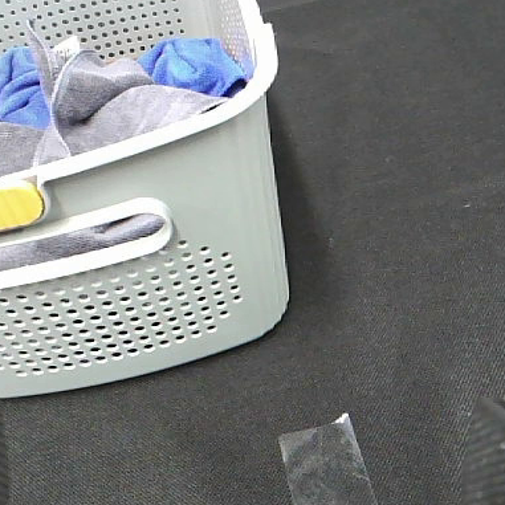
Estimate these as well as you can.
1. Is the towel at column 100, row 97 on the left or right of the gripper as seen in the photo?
left
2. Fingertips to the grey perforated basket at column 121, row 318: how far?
26.6 cm
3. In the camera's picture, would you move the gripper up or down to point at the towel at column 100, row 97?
up
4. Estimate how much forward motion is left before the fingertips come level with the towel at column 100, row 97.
37.1 cm
